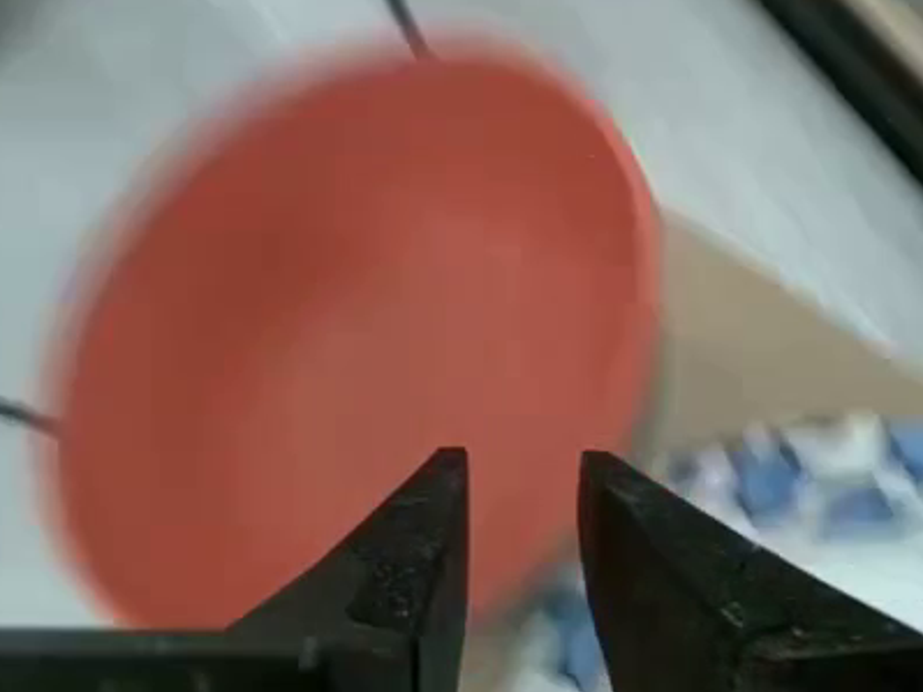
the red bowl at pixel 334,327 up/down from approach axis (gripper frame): 0.026 metres down
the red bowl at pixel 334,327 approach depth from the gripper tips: 0.148 metres
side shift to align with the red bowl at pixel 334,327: 0.052 metres to the left
